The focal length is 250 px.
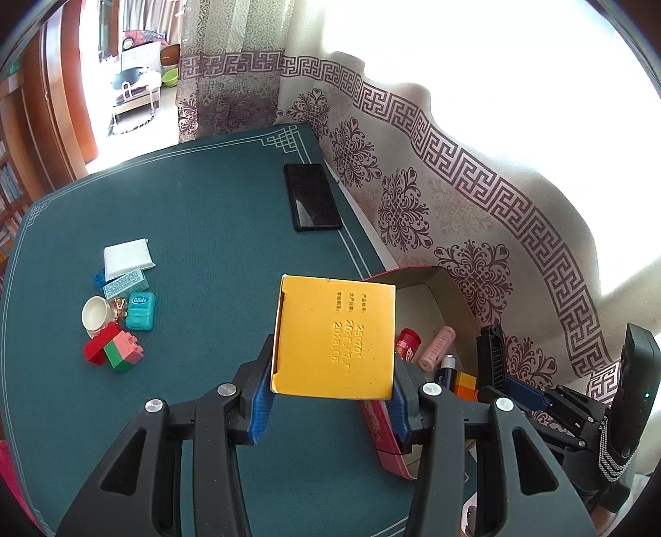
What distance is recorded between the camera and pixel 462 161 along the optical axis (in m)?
0.228

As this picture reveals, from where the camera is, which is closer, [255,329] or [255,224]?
[255,329]

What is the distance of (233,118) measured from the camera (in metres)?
0.435

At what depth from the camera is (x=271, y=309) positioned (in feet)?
1.028

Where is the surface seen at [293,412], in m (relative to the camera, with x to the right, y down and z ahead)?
(-0.037, 0.154, 0.257)

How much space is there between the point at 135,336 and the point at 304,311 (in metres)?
0.289

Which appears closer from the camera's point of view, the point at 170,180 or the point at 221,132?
the point at 170,180

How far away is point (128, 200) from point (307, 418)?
45.8 centimetres

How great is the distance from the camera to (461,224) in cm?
27.6

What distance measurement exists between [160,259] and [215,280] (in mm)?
98

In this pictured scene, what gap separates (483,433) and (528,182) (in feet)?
0.832

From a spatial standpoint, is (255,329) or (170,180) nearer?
(255,329)

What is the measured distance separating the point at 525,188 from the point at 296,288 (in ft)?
0.859

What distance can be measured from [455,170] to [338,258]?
8.12 inches

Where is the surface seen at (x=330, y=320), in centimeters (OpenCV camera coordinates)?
(0.1, 1.7, 9.3)

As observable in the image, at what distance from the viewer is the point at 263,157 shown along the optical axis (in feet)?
1.497

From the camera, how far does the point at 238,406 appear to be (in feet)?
0.238

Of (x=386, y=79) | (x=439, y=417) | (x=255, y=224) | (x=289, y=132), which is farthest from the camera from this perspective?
(x=289, y=132)

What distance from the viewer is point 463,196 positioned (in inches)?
9.88

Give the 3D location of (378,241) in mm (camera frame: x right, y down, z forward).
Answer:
(86, -58, 415)

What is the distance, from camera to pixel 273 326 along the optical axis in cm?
30.2

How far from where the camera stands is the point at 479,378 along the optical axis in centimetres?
17.5

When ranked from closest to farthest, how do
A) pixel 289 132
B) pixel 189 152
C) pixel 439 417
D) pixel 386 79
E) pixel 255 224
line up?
pixel 439 417 < pixel 386 79 < pixel 255 224 < pixel 189 152 < pixel 289 132
